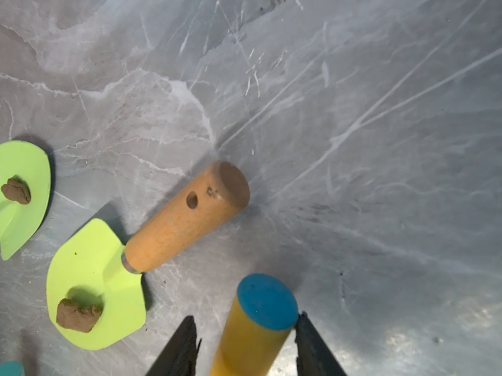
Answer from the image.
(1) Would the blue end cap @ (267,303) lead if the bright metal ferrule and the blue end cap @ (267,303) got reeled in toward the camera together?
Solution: Yes.
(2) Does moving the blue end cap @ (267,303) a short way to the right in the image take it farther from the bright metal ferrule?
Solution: Yes.
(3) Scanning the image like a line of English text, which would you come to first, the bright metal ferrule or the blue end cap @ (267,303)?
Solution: The bright metal ferrule.
